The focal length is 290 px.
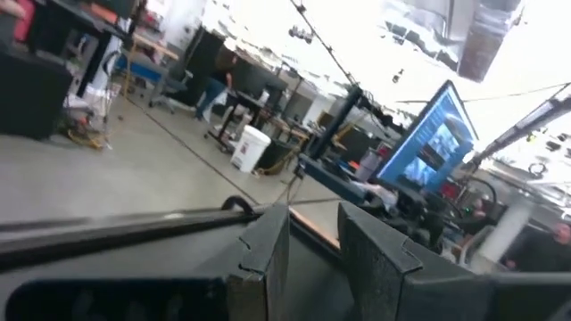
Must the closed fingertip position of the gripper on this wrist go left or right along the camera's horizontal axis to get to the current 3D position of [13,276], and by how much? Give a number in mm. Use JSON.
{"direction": "left", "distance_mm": 305}

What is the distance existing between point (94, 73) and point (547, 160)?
5774mm

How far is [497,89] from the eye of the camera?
367.0 cm

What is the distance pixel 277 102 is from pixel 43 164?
3721 mm

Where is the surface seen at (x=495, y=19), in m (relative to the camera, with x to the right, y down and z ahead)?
(2.089, -1.453, 2.877)

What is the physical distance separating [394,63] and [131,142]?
13.202 ft

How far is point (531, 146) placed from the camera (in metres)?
3.945

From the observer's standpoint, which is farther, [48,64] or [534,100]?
[534,100]

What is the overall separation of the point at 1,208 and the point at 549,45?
4.601 meters

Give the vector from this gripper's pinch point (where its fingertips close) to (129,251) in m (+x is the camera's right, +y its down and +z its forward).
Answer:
(-0.244, 0.110, 0.314)

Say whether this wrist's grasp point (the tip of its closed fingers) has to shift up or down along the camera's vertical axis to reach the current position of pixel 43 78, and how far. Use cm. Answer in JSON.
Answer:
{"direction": "up", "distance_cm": 68.3}

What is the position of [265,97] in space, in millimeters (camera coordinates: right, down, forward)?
(-412, -1195, 5257)

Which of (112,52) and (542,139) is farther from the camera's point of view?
(542,139)

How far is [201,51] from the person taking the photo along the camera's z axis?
500.8 centimetres

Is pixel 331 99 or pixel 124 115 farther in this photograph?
pixel 331 99

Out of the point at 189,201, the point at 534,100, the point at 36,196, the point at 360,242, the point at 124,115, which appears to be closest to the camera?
the point at 360,242

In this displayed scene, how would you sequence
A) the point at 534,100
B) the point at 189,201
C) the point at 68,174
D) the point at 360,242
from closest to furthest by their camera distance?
the point at 360,242 < the point at 68,174 < the point at 189,201 < the point at 534,100

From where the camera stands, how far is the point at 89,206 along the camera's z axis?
6.631ft

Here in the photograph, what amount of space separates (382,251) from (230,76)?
18.153 ft

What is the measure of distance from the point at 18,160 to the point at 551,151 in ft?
18.991

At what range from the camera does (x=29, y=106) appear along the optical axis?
7.448ft

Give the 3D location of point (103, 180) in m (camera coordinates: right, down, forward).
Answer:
(-1.547, 0.144, 2.408)

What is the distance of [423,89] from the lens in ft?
14.952

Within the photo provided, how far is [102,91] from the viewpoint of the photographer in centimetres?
327.9

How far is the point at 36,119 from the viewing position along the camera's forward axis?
234.1 centimetres

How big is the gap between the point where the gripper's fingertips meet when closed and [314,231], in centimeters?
77.0

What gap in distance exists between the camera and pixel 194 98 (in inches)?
206.11
